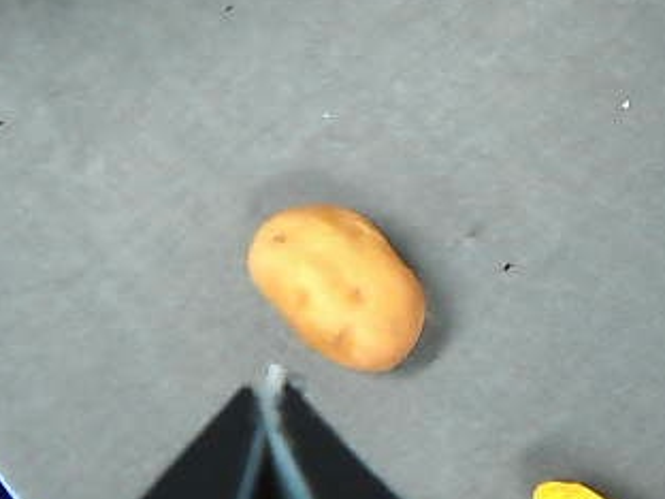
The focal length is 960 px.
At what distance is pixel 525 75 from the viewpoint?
533 mm

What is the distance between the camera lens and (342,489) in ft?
0.326

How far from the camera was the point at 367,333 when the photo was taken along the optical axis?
17.14 inches

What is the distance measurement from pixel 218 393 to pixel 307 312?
0.225 feet

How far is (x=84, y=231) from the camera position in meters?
0.496

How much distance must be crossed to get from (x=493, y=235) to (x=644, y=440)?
0.396 feet

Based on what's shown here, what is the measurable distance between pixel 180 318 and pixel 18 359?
8.2 centimetres

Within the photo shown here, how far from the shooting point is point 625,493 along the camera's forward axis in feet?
1.504

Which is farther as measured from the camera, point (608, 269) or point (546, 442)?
point (608, 269)

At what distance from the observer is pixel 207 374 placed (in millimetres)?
472

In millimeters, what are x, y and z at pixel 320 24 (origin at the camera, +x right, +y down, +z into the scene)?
(-7, -128, 541)

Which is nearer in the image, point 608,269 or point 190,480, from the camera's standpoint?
point 190,480

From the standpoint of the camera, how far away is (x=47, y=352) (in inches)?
18.61

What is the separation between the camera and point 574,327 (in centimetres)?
48.5

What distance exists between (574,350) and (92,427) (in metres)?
0.238

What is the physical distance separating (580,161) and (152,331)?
241mm

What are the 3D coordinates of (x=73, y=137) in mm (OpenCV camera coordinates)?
(-141, -61, 514)

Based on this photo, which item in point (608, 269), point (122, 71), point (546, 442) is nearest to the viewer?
point (546, 442)

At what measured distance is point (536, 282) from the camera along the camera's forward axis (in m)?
0.492

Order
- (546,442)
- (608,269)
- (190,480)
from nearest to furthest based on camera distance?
(190,480), (546,442), (608,269)

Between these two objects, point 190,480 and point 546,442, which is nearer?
point 190,480

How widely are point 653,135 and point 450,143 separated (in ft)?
0.350

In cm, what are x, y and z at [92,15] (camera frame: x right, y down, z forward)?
(-13.8, -13.4, 54.1)
